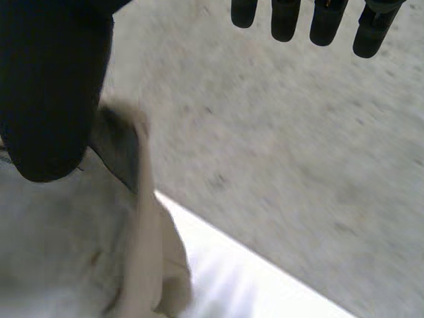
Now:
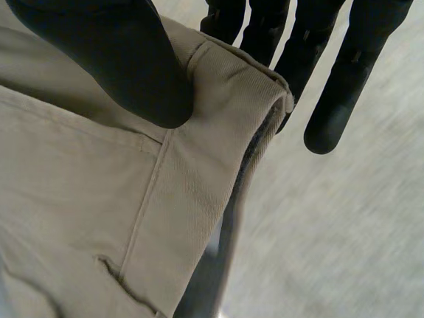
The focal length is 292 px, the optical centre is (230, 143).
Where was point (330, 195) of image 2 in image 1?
[328, 51]
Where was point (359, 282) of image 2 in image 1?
[392, 142]
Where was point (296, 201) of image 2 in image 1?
[289, 73]
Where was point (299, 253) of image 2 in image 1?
[309, 134]
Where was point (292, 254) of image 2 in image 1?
[301, 138]
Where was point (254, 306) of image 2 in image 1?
[273, 216]
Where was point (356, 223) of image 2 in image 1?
[369, 72]
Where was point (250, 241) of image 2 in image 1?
[246, 141]
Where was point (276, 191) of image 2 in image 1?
[261, 69]
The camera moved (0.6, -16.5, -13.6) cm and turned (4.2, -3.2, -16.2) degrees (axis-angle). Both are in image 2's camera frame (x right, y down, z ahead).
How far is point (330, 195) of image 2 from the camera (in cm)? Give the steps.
In image 1: (328, 51)
Lens distortion: small
Corrected for the turn = (328, 51) rotated by (-4.2, 3.2, 16.2) degrees = (364, 105)
Disparity in y = 105 − 195 = -90 px
Pixels from centre = 105 − 143 = -38 px
Depth = (focal length × move down − pixels from centre × move ahead) / disparity = (292 × (-16.5) − (-38) × (-13.6)) / (-90) = (-4818 − 516.8) / (-90) = -5334.8 / (-90) = 59.3 cm
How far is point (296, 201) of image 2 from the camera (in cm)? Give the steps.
In image 1: (289, 73)
Lens distortion: small
Corrected for the turn = (289, 73) rotated by (-4.2, 3.2, 16.2) degrees = (319, 116)
Disparity in y = 116 − 201 = -85 px
Pixels from centre = 116 − 143 = -27 px
Depth = (focal length × move down − pixels from centre × move ahead) / disparity = (292 × (-16.5) − (-27) × (-13.6)) / (-85) = (-4818 − 367.2) / (-85) = -5185.2 / (-85) = 61.0 cm
